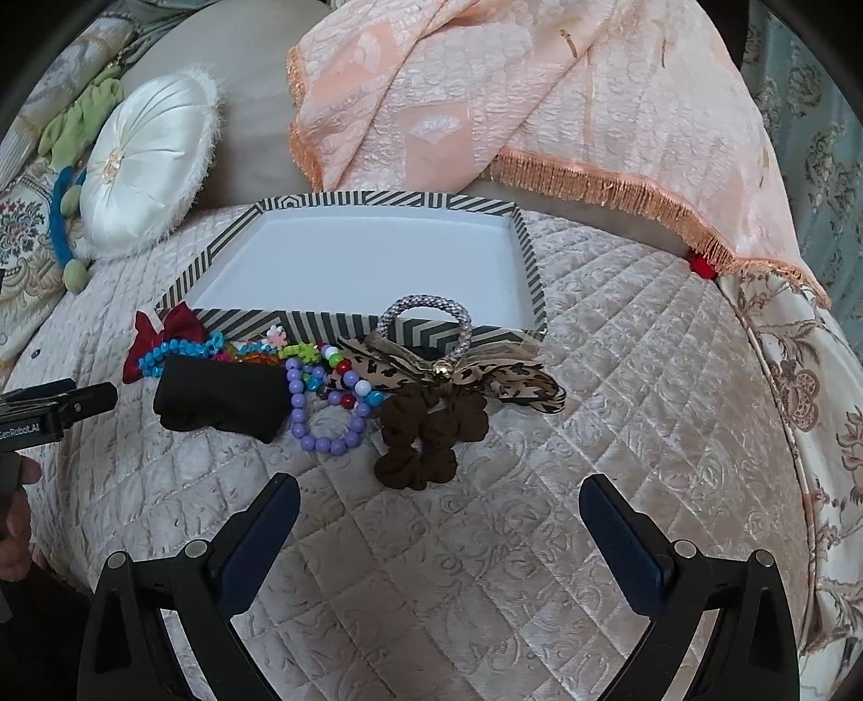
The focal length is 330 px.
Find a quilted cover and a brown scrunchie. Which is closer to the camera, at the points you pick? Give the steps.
Quilted cover: pixel (468, 588), depth ≈ 14.1 cm
Brown scrunchie: pixel (405, 419), depth ≈ 17.1 cm
Depths: 14.1 < 17.1
Closer: quilted cover
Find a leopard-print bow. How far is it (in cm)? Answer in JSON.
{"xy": [492, 371], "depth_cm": 19.9}
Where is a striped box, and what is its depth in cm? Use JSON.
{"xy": [310, 327], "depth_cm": 22.0}
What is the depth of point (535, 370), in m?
0.20
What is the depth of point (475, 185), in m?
0.41
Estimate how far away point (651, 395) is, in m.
0.22
